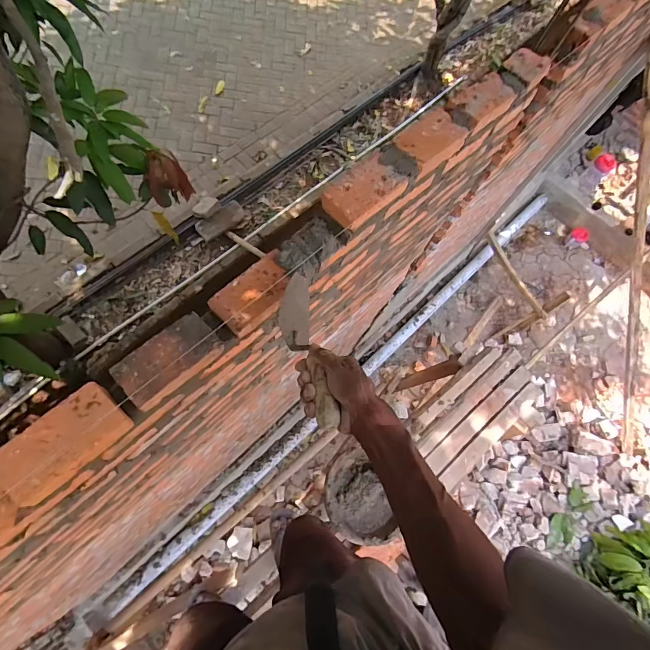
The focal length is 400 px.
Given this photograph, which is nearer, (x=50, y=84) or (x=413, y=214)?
(x=413, y=214)

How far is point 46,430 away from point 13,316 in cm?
110.9

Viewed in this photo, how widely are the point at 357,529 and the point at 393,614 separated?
0.729m

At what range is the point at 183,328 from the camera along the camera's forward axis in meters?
0.626

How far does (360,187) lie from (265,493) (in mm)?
1720

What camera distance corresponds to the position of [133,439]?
2.139ft

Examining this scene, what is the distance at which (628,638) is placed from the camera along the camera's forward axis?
22.5 centimetres

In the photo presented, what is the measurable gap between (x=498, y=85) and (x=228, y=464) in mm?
2098

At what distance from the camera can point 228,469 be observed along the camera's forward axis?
2.276m

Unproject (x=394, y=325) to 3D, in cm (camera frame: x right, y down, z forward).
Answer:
(50.8, 0.5, 292.0)

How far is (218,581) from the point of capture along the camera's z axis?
110.3cm

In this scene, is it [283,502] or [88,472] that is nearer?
[88,472]

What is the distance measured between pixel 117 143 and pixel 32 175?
308 mm

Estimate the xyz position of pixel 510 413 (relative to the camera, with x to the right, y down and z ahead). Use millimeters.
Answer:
(656, 314, 1418)

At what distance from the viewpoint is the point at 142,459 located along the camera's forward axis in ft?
2.633

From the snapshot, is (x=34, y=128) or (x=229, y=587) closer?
(x=229, y=587)

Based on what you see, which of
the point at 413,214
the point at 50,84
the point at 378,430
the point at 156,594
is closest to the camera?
the point at 378,430

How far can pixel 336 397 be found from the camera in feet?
1.626

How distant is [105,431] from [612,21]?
4.763 feet

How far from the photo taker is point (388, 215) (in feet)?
2.664

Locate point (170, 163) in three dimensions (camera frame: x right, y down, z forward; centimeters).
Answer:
(-62.4, -65.0, 161.4)

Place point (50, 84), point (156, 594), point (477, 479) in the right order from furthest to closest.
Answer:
point (477, 479), point (156, 594), point (50, 84)

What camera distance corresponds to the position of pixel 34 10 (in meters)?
1.249
